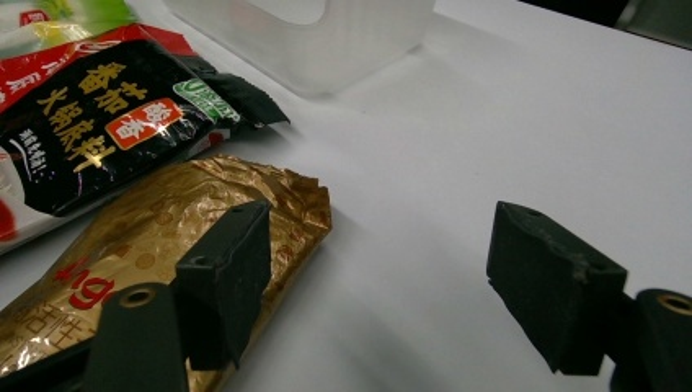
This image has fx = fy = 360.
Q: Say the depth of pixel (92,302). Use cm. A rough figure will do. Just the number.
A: 11
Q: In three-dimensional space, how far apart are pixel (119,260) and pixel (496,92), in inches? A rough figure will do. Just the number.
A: 10
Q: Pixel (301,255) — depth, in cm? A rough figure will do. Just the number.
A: 14
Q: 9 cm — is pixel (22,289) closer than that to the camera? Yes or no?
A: No
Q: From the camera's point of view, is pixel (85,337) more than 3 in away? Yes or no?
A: Yes
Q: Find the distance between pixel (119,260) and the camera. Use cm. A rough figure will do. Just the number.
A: 12
